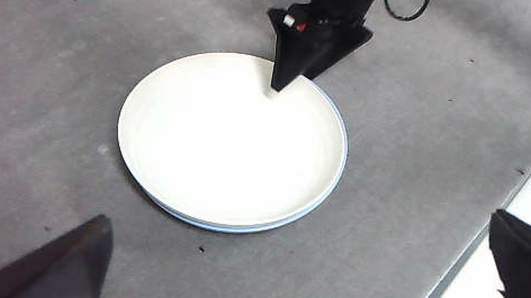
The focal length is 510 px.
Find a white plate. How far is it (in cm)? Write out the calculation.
Location: (233, 154)
Endpoints: (119, 142), (345, 142)
Size in the image = 345 - 119 = 226 px
True size: about 20.6 cm
Depth = focal length * true size / size in the image = 510 * 20.6 / 226 = 46.5 cm
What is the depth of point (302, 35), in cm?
48.2
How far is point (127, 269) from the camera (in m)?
0.397
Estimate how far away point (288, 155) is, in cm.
47.5
